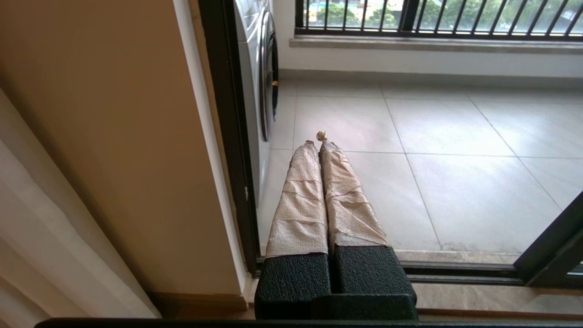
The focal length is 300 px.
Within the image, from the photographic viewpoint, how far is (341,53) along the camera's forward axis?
1.986 metres

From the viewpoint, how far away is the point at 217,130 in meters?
0.580

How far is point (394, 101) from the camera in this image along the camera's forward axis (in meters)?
1.872

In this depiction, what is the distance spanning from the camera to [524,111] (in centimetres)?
177.1

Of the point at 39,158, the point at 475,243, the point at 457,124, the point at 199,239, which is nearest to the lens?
the point at 39,158

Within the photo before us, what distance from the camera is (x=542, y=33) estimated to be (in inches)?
76.45

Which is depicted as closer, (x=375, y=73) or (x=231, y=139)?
(x=231, y=139)

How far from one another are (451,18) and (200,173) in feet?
6.639

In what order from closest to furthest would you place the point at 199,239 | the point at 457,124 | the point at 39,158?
the point at 39,158, the point at 199,239, the point at 457,124

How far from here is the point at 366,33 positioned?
2.002 m

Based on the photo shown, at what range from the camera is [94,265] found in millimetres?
588

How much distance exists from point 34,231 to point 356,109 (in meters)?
1.651

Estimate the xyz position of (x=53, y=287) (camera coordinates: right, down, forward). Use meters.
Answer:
(-0.433, 0.219, 0.538)

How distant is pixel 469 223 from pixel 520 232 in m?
0.190

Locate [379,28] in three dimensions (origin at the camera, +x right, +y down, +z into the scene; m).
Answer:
(0.607, -0.960, 2.005)

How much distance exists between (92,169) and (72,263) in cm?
17.8

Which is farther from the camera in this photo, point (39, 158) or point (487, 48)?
point (487, 48)

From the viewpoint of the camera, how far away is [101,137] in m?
0.513

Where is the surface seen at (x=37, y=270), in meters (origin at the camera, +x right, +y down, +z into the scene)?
(-0.432, 0.175, 0.502)

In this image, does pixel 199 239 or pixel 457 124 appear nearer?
pixel 199 239

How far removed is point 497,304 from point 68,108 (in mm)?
1229

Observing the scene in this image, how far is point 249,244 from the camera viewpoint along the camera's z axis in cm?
85.5

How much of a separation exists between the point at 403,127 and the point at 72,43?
1577 millimetres
